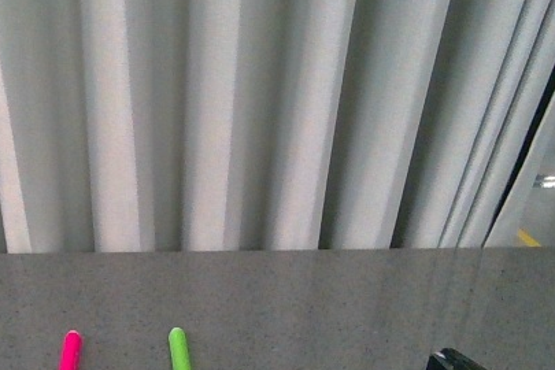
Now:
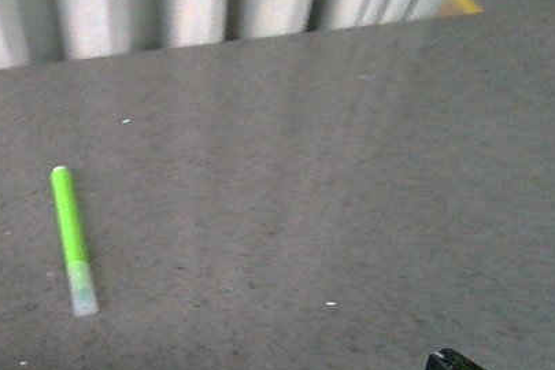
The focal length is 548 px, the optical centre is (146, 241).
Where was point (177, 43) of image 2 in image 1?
[278, 247]
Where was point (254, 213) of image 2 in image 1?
out of view
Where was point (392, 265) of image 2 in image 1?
out of view
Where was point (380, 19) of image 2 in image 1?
[458, 245]
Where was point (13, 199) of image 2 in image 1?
[134, 350]
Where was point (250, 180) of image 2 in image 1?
[344, 359]
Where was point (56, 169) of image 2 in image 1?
[174, 329]
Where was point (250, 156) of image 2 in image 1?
[343, 341]
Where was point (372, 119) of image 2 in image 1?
[456, 323]
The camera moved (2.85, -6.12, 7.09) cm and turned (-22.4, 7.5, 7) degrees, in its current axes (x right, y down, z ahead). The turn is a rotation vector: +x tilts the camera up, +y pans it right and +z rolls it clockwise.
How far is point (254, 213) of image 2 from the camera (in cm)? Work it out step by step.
Same point in image 1: out of view, so can't triangulate
Depth ≈ 42.1 cm
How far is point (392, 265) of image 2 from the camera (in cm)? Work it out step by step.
Same point in image 1: out of view, so can't triangulate
Depth ≈ 38.6 cm
